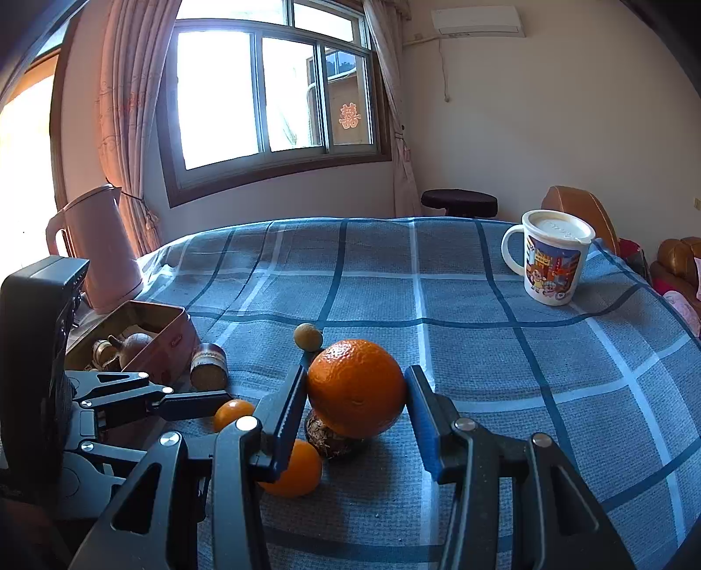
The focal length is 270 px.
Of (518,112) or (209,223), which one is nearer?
(209,223)

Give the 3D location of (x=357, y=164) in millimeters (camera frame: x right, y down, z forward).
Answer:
(28, -1045, 1862)

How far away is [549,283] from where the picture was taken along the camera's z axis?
0.256 metres

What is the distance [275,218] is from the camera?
1459 mm

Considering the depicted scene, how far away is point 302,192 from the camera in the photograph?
1.560 meters

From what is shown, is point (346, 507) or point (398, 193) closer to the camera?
point (346, 507)

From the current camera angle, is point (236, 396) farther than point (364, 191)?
No

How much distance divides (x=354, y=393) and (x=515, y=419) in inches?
5.50

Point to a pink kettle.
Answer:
(104, 250)

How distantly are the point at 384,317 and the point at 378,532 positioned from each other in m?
0.206

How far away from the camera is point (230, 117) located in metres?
1.098

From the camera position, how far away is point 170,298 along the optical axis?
364 mm

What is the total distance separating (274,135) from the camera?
1361 mm

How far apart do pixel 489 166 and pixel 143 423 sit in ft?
8.290

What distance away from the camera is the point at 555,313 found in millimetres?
255

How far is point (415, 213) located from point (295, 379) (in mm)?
2455

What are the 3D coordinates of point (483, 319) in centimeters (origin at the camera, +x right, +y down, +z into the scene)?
(13.7, 1.8, 26.3)

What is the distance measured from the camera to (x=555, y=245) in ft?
0.741
